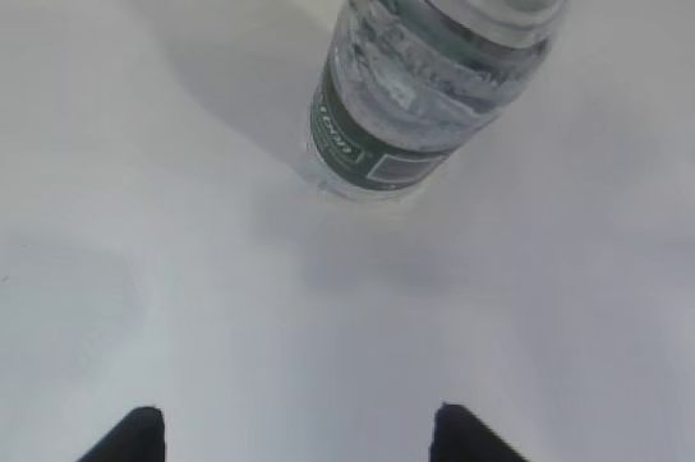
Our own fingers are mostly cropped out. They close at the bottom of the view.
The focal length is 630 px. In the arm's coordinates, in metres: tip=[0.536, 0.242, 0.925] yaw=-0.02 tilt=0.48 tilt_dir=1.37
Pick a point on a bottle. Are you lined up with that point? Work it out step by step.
Bottle: at (420, 73)
Spot straight below the gripper: (261, 395)
Error right in the image ≈ 0.034 m
Error up in the image ≈ 0.091 m
Image right, in the arm's axes = (cos(yaw), sin(yaw)) = (cos(-0.02), sin(-0.02)) = (1.000, -0.020)
Image up, in the arm's axes = (-sin(yaw), cos(yaw)) = (0.020, 1.000)
Move = error right × image right + error up × image up = 0.034 × (1.000, -0.020) + 0.091 × (0.020, 1.000) = (0.036, 0.090) m
Goal = tip + move = (0.536, 0.242) + (0.036, 0.090) = (0.572, 0.332) m
Distance to move = √(0.036² + 0.090²) = 0.097 m
Lined up (within 0.02 m)? 0.097 ≥ 0.02, so no
